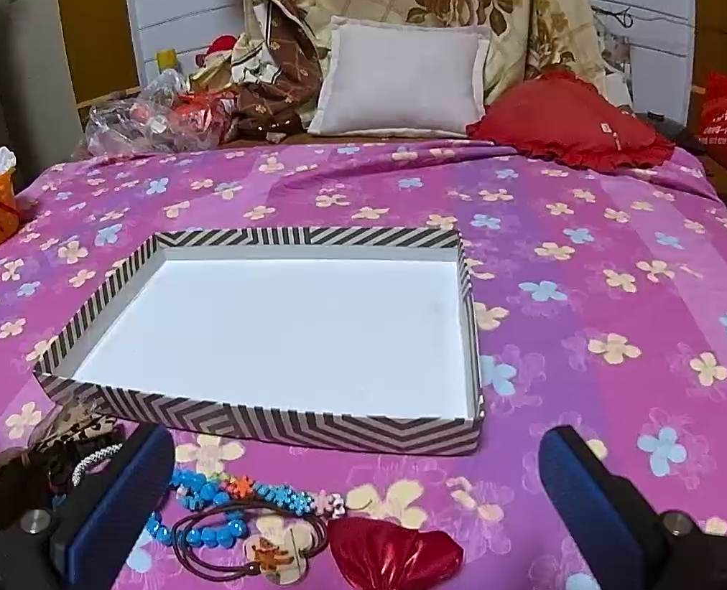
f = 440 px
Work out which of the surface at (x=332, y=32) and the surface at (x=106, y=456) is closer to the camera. The surface at (x=106, y=456), it seems.
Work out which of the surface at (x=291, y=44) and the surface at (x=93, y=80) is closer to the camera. The surface at (x=291, y=44), it seems.
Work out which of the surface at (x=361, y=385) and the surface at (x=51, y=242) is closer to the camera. The surface at (x=361, y=385), it seems.
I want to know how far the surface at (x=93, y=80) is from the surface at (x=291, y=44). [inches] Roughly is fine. Roughly 33 in in a straight line.
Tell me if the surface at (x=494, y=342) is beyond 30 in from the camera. Nope
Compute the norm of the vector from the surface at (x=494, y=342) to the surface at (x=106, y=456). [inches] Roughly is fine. Around 11 in.
